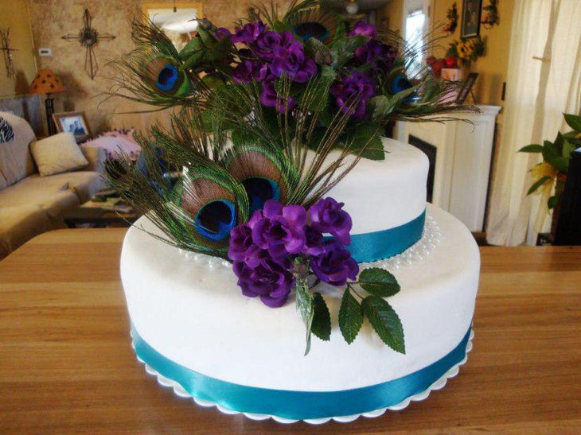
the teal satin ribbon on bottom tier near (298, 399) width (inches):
0.9
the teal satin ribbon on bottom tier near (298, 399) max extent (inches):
11.0
